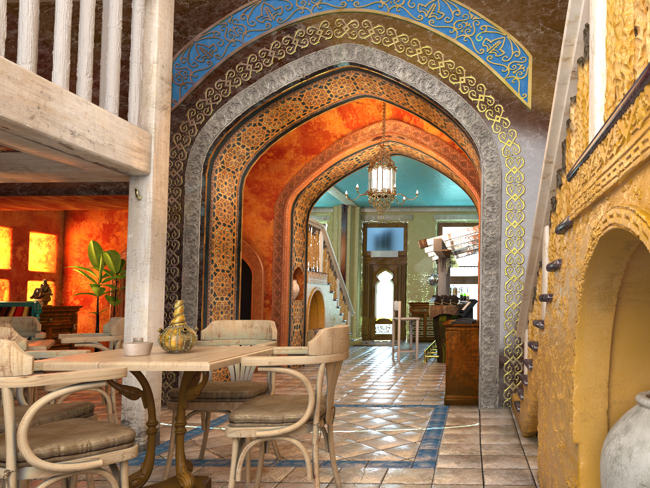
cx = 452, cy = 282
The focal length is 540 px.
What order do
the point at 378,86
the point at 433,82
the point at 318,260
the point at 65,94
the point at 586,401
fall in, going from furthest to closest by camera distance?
the point at 318,260
the point at 378,86
the point at 433,82
the point at 65,94
the point at 586,401

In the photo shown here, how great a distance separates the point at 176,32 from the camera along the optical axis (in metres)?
7.11

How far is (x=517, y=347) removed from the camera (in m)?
6.80

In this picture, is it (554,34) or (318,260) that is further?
(318,260)

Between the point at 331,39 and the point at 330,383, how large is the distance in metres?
5.29

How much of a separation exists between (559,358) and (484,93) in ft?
15.8

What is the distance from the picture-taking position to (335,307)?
13.7 meters

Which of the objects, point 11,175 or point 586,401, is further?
point 11,175

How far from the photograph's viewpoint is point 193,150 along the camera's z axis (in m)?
6.94

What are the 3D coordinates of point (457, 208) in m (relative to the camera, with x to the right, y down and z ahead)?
(0.04, -2.44, 17.85)

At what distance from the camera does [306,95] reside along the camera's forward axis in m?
7.41

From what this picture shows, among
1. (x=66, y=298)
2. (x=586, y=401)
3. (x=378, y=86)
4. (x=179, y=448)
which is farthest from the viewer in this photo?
(x=66, y=298)

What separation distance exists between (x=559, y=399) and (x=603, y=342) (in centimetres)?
68

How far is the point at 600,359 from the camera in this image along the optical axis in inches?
97.2

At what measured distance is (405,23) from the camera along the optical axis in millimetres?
6998

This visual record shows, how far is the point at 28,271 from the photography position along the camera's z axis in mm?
9561

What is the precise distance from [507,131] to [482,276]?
188 cm

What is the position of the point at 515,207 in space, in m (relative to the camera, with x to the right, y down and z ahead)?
(0.75, -0.96, 6.87)

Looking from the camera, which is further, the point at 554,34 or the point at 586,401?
the point at 554,34

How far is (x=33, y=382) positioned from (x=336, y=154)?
830 cm

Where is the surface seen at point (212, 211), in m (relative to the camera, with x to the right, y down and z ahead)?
(-3.26, -0.95, 7.23)

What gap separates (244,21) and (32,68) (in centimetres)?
401

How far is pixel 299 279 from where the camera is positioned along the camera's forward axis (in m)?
11.1
